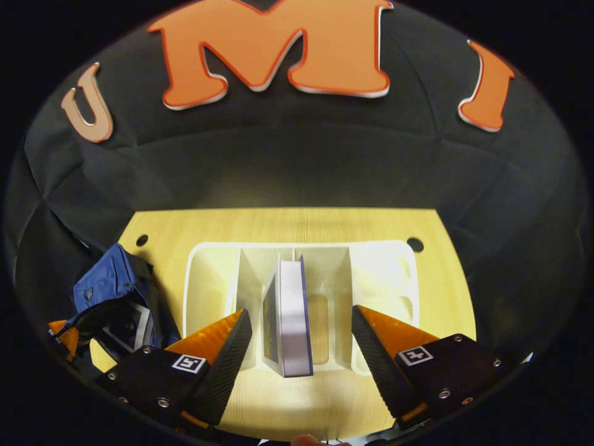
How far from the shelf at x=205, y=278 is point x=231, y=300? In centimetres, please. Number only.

11.2

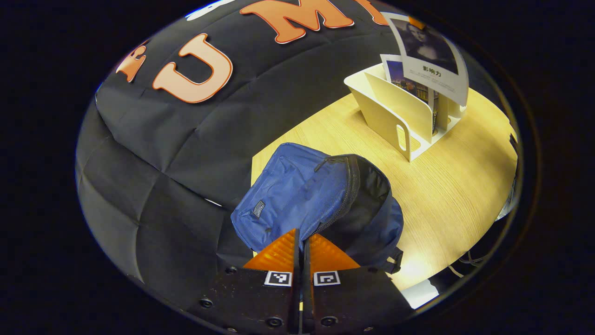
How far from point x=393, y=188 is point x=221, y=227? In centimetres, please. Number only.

73.7

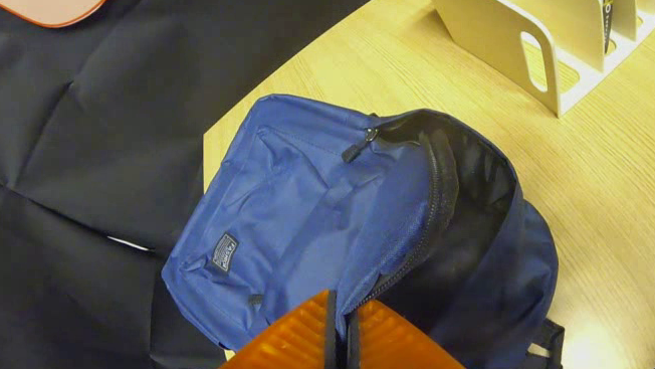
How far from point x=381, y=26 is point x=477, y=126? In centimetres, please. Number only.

29.8

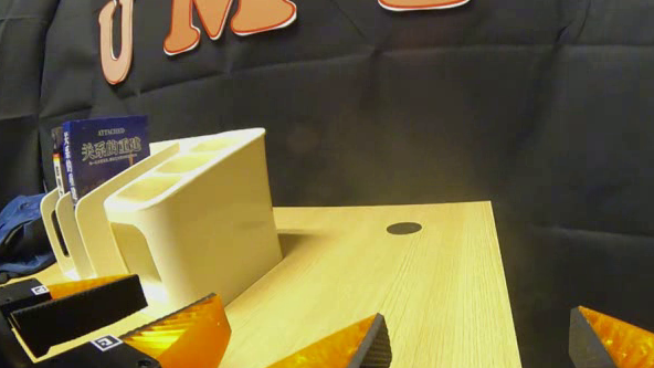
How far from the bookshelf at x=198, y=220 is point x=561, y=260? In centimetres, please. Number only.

63.1

